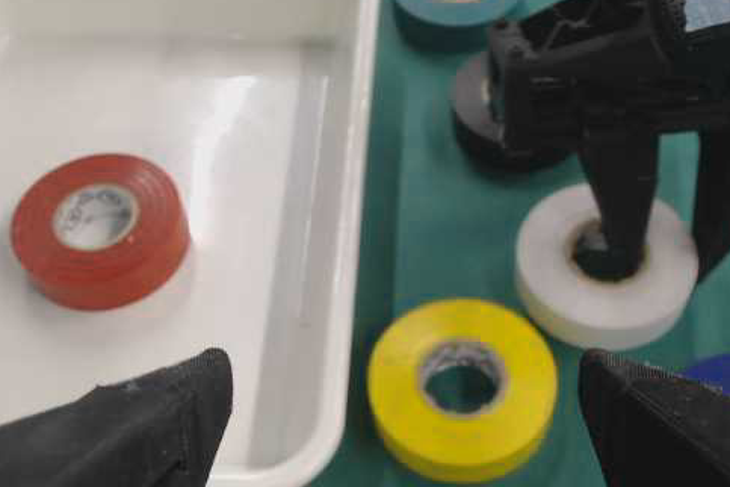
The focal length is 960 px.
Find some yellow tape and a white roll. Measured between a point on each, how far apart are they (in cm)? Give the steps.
Yellow tape: pixel (479, 446), depth ≈ 36.5 cm
White roll: pixel (587, 312), depth ≈ 39.6 cm
Offset across the image ≈ 7.0 cm
Depth offset = 39.6 − 36.5 = 3.1 cm
Total distance = √(offset across the image² + depth offset²) = √(7.0² + 3.1²) = 7.7 cm
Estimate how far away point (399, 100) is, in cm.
48.6
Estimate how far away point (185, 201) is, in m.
0.45
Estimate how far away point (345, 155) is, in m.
0.41
